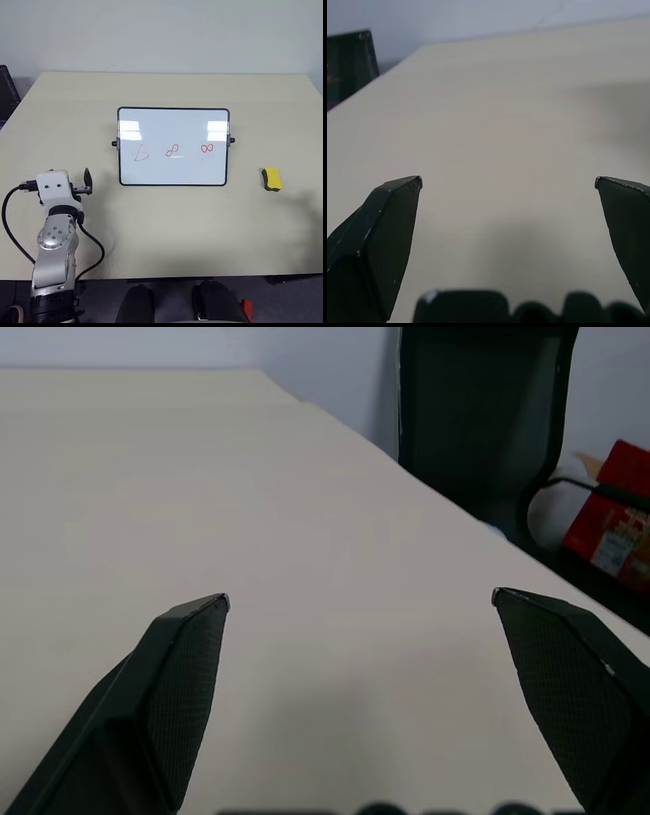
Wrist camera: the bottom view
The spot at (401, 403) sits 80.9 cm from the camera.
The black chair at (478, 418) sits 84.8 cm from the camera.
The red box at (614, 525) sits 99.2 cm from the camera.
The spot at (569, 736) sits 7.4 cm from the camera.
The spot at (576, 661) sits 7.2 cm from the camera.
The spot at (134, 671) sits 6.6 cm from the camera.
